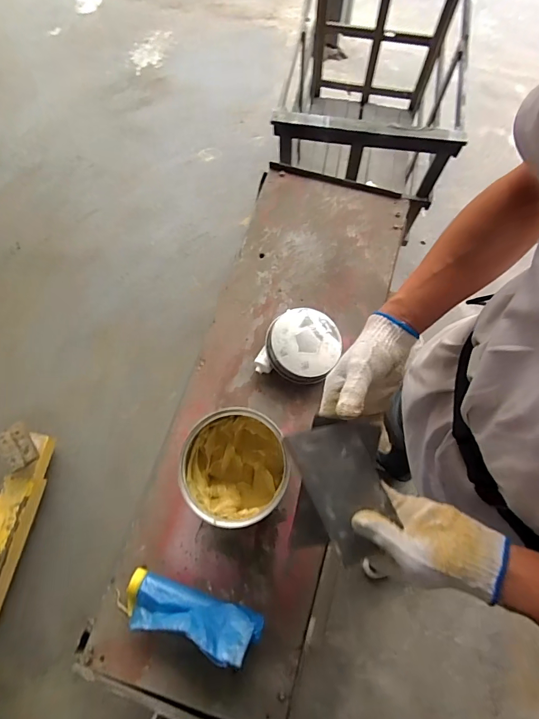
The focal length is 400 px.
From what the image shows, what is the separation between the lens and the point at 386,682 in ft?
3.848

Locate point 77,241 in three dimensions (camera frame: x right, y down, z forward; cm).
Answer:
(-76.1, -47.2, 156.3)

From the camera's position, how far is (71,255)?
155.2 cm

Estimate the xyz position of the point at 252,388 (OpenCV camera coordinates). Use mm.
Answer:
(-30, 50, 738)

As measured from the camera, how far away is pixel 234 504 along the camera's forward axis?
0.623 m

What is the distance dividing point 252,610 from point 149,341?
1059mm

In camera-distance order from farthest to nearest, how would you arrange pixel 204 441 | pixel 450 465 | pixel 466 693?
1. pixel 466 693
2. pixel 204 441
3. pixel 450 465

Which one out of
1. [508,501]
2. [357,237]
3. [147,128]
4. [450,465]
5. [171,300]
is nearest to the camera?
[508,501]

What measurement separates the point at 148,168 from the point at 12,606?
159.3 centimetres

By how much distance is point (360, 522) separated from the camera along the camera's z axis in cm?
39.1

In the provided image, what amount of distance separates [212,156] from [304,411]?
1359 mm

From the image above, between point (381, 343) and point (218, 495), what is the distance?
0.359 metres

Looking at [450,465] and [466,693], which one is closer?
[450,465]

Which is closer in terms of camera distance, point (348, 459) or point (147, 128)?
point (348, 459)

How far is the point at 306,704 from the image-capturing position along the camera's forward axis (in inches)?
47.29

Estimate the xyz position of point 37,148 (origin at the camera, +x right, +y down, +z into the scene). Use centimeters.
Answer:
(-97.7, -89.0, 163.3)

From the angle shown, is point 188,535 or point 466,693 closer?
point 188,535

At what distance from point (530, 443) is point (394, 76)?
2.162 meters

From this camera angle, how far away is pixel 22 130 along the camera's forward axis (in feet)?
5.317

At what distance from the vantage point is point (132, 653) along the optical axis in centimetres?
62.4

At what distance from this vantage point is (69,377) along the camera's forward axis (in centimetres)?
142.3

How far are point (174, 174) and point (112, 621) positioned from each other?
1.537 meters

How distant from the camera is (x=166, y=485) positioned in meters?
0.703
